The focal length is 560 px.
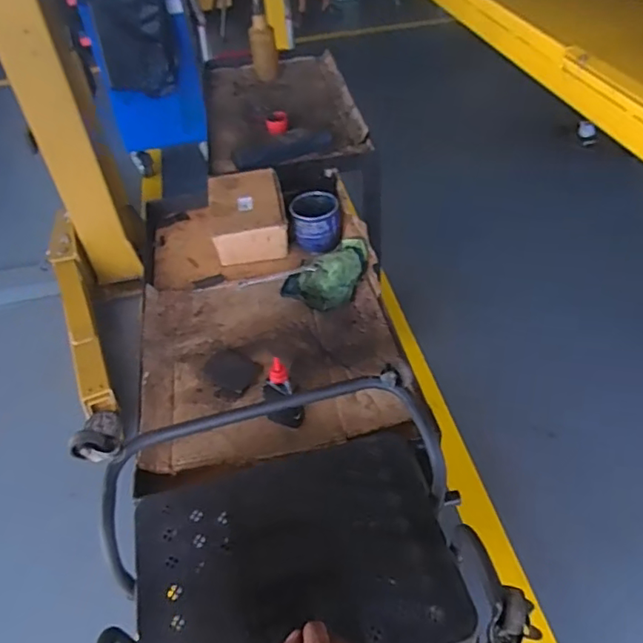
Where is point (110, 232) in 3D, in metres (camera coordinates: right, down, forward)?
(-0.935, -0.394, 2.475)

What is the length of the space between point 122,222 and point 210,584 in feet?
6.821

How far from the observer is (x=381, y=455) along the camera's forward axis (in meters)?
0.745

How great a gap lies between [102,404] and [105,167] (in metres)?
1.037

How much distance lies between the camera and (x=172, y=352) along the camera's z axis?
1027 mm

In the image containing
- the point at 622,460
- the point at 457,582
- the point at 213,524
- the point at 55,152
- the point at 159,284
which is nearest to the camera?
the point at 457,582

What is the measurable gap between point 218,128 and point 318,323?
887 millimetres

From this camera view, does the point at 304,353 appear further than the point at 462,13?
No

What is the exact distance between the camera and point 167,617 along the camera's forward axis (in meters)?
0.636

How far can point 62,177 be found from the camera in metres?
2.251

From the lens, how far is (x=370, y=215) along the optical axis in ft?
5.150

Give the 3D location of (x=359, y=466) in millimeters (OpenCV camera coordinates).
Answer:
(50, 189, 732)

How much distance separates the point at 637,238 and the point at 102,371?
2.299m

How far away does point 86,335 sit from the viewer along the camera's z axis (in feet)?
6.743

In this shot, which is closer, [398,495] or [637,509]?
[398,495]

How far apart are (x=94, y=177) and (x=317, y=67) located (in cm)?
102.1

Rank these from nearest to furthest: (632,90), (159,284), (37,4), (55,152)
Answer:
(159,284) → (632,90) → (37,4) → (55,152)

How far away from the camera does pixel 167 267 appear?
4.069ft

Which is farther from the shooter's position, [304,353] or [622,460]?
[622,460]

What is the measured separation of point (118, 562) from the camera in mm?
648

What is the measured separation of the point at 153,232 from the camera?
1321mm

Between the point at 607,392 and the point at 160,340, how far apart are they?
218.7cm

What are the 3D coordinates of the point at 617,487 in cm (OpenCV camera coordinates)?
(127.9, 71.9, 242.1)
